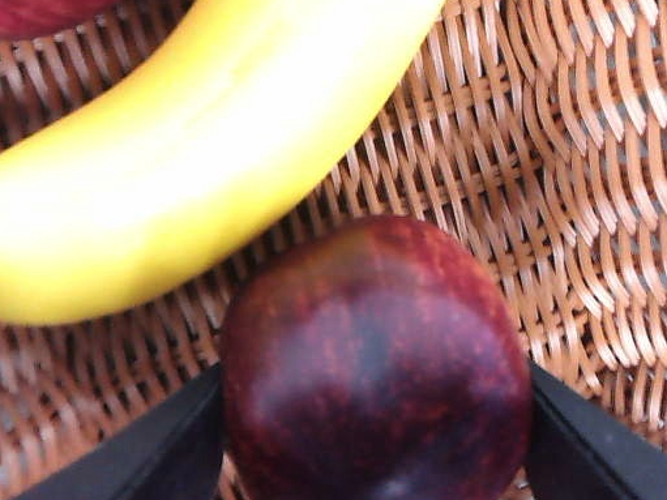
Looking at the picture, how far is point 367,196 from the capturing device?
155 millimetres

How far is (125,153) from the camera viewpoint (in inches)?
4.20

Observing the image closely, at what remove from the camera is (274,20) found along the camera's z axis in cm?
10.7

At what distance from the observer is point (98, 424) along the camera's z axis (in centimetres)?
15.7

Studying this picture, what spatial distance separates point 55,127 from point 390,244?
6.6 centimetres

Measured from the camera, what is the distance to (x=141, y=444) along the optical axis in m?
0.092

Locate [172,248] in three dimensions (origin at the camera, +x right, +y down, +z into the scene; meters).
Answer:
(-0.030, 0.000, 0.113)

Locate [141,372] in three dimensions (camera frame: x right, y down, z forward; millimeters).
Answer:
(-49, 31, 156)

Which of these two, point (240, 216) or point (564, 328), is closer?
point (240, 216)

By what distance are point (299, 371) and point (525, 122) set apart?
0.096m

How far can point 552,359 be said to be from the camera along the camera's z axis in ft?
0.524

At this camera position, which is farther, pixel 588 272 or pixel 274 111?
pixel 588 272

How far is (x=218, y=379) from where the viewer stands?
115mm

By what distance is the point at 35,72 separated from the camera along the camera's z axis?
0.489ft

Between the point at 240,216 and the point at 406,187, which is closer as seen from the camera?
the point at 240,216

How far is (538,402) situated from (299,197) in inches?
2.33

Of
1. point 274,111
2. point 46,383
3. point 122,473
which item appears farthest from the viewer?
point 46,383

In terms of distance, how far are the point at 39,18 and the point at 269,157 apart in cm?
4.8

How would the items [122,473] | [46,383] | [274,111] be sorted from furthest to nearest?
[46,383] → [274,111] → [122,473]

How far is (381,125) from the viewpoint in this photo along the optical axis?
0.153m

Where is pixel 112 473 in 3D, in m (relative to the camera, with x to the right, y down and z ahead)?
(-0.030, 0.030, 0.084)

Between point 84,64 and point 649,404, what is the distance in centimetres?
16.3

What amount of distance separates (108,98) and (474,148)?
0.291ft
